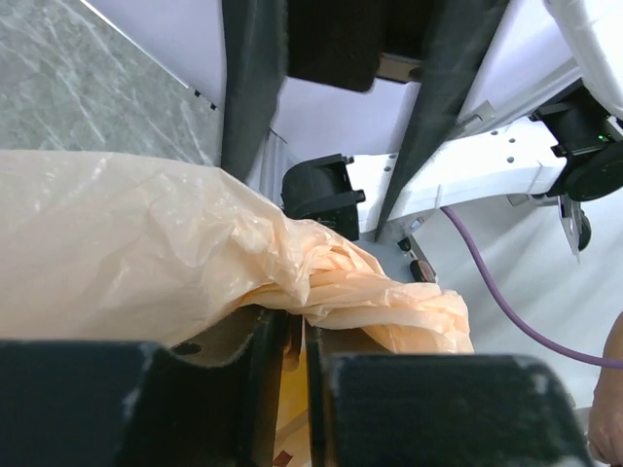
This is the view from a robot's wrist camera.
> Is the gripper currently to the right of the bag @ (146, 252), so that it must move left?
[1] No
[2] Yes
2
